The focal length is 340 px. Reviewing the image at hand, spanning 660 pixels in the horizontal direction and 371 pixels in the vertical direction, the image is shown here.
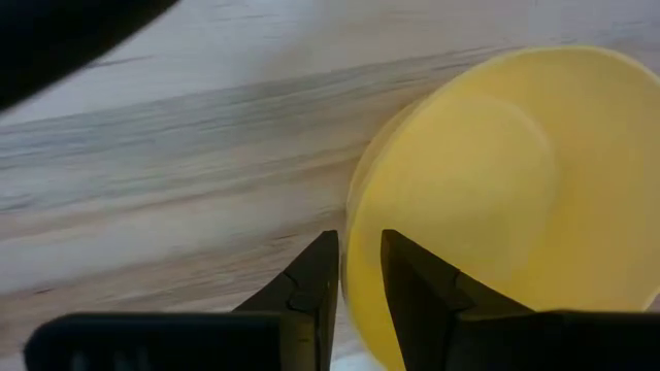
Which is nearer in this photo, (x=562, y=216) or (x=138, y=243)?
(x=138, y=243)

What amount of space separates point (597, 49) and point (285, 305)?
12.2cm

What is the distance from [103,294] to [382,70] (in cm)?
13.6

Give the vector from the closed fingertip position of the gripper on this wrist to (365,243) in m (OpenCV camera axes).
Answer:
(0.003, 0.003, 0.025)

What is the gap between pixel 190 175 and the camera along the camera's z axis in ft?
0.397

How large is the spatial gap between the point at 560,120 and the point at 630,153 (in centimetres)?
2.7

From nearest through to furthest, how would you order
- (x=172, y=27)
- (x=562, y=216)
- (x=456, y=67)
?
(x=172, y=27), (x=456, y=67), (x=562, y=216)

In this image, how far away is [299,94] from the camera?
11.9 cm

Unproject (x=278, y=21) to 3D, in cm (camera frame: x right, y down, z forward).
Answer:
(-1.8, -5.6, 11.1)

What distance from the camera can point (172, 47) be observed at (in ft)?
0.355

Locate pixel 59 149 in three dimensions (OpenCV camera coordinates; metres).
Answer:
(-0.092, -0.013, 0.111)

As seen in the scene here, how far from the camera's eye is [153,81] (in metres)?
0.110

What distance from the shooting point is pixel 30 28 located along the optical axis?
100 mm

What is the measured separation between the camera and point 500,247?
151mm

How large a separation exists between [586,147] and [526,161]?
2.2 cm

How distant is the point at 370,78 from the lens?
12.2 cm

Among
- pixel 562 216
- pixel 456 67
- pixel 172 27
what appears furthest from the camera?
pixel 562 216

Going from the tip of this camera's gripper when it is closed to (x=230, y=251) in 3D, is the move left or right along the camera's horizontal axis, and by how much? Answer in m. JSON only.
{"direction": "left", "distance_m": 0.050}

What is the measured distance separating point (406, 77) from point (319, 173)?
4.9 cm

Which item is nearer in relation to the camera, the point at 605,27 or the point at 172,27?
the point at 172,27

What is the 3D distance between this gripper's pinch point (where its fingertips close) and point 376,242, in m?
0.028

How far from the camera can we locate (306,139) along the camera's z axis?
12.5 centimetres

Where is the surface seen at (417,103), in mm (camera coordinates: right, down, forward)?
(32, -33, 127)

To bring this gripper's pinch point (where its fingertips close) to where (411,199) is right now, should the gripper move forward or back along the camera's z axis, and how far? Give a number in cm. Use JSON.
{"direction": "forward", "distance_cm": 2.7}

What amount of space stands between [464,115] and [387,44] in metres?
0.041

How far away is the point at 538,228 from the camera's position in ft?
0.498

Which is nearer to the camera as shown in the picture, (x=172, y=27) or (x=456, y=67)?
(x=172, y=27)
